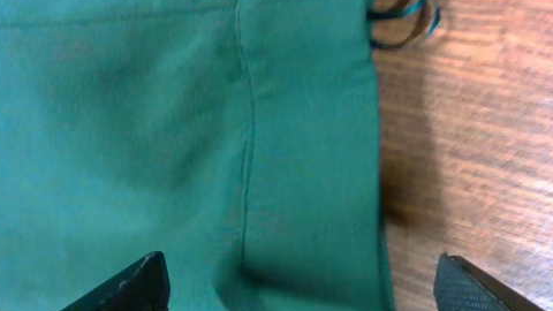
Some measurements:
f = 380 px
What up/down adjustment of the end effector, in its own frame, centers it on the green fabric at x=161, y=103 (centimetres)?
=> Shift 2.4 centimetres up.
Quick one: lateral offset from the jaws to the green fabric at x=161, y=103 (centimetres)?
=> Probably 5.6 centimetres left.
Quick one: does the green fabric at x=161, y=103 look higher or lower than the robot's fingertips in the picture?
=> The green fabric at x=161, y=103 is higher in the picture.
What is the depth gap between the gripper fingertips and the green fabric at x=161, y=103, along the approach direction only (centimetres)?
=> Approximately 6.1 centimetres.
